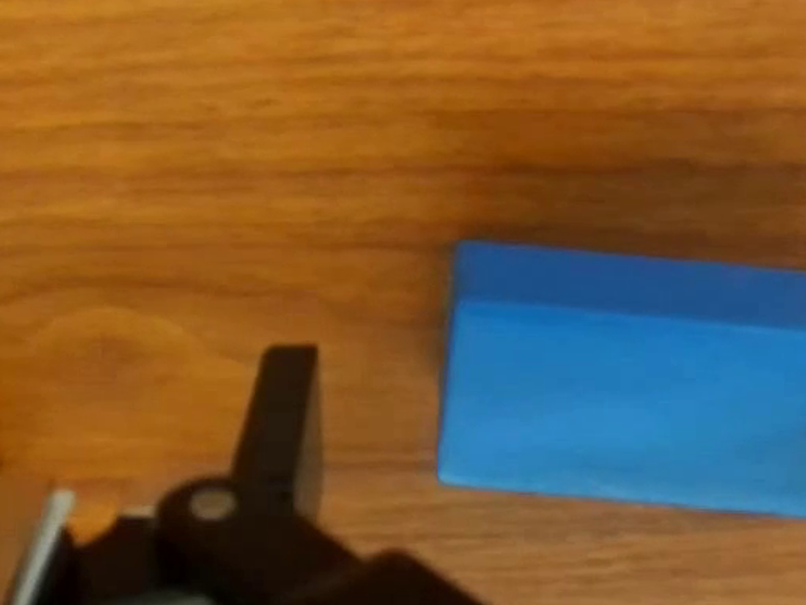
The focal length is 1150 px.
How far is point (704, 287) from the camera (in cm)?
17.5
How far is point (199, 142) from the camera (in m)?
0.18
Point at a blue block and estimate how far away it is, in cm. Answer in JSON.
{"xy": [657, 380], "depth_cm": 16.3}
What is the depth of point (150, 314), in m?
0.19
